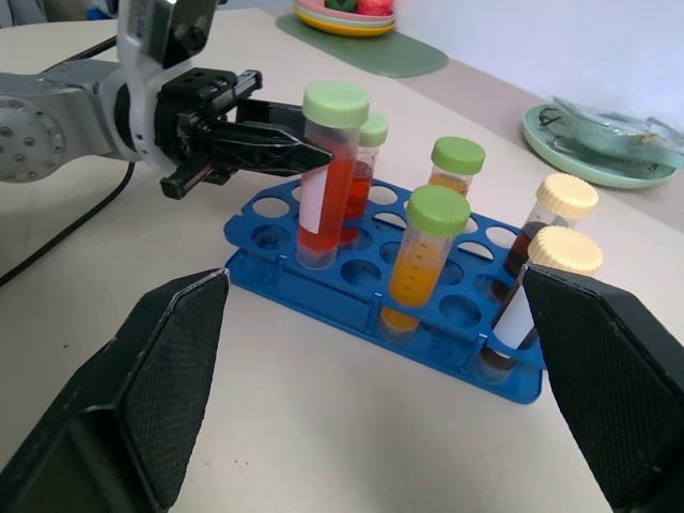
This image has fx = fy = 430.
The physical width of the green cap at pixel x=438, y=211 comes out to 3.2 cm.
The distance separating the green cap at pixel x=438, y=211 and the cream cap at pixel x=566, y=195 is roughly 9.0 cm.
